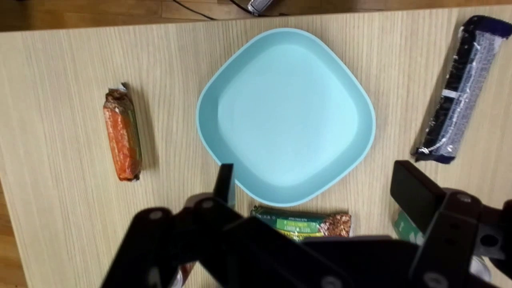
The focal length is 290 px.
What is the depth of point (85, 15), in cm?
113.8
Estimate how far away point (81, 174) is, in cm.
43.5
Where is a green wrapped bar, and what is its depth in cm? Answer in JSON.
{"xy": [298, 223], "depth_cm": 37.3}
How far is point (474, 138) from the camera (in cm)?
33.7
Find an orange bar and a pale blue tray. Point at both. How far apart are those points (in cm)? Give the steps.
Orange bar: at (122, 136), depth ≈ 36.6 cm
Pale blue tray: at (288, 115), depth ≈ 36.4 cm
Gap in the image plane ≈ 20.9 cm
Depth gap = 36.6 - 36.4 = 0.2 cm
Total distance = √(gap in the image plane² + depth gap²) = √(20.9² + 0.2²) = 20.9 cm
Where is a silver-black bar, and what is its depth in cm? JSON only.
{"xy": [460, 92], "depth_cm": 30.9}
